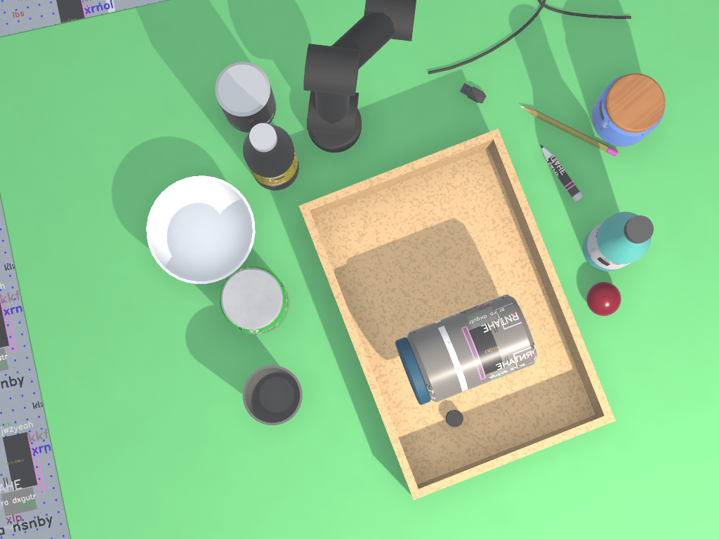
Find the distance between the bottle near (618,241) and the camera. Report lengths in m. Answer: Around 1.70 meters
I need the actual distance from the spot at pixel (470,428) to the can near (245,95), not the on-screen one. Report lengths in m. Answer: Around 0.50 meters
depth from camera for the USB stick near (473,93)
Report lengths in m. Answer: Around 1.88 meters
What distance is the ball near (603,298) from the camera at? Report lengths in m. Answer: Around 1.82 meters
What's the z-distance of the can near (245,95) from the camera? Report lengths in m. Answer: Around 1.77 meters
Give me the depth of the spot at pixel (642,117). Report lengths in m. Answer: Around 1.78 meters
